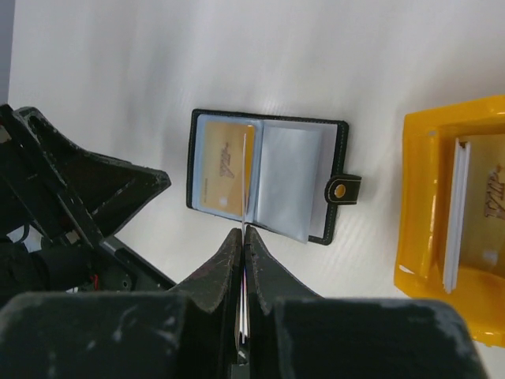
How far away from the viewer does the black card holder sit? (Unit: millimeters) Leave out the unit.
222
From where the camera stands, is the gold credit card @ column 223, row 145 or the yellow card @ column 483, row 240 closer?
yellow card
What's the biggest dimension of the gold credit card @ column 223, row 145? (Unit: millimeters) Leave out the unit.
85
